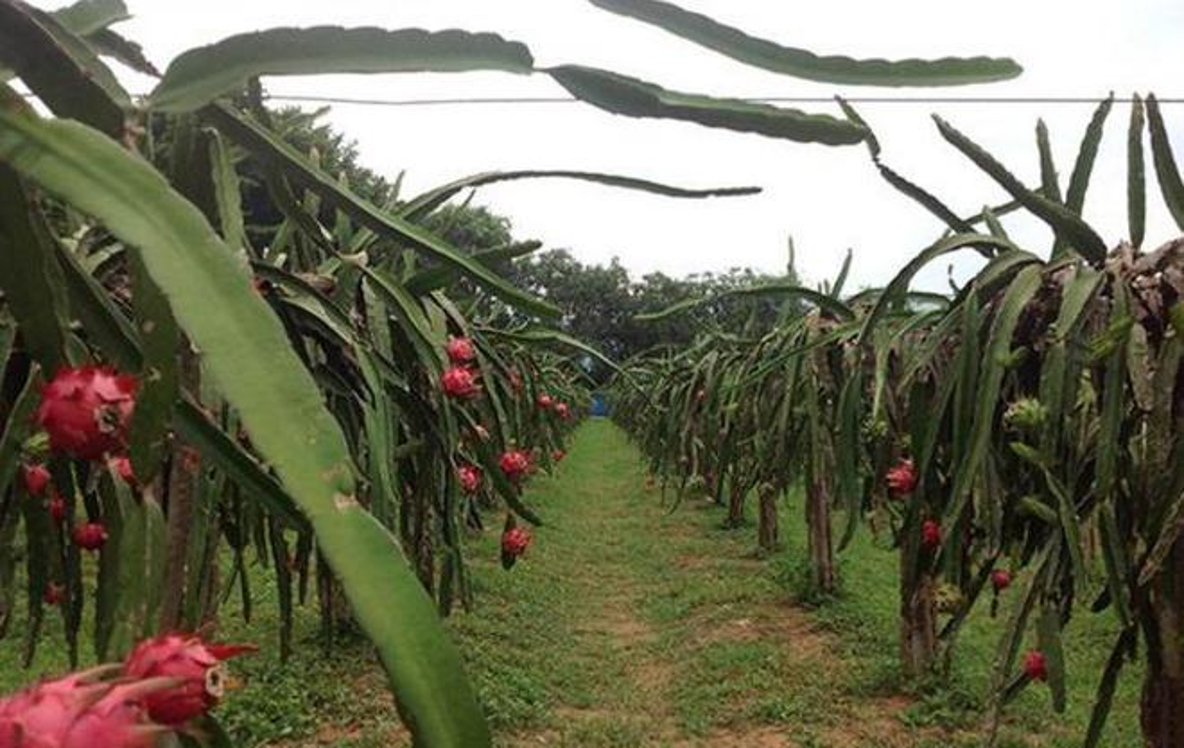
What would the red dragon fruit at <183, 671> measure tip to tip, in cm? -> 11
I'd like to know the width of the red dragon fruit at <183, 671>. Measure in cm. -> 7
